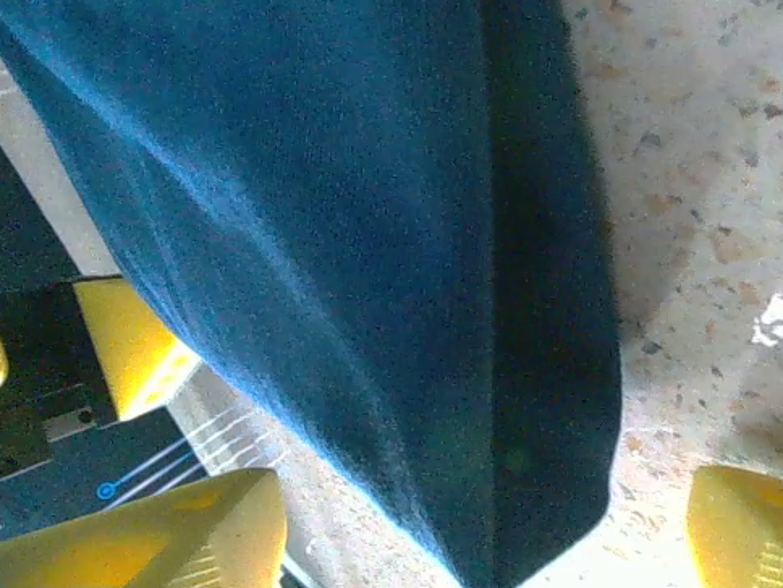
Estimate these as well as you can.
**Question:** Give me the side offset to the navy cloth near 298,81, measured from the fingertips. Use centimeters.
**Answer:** Roughly 2.5cm left.

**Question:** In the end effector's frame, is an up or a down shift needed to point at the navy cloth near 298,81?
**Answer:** Shift up.

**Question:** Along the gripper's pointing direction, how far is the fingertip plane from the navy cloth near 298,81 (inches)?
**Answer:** 0.7in.

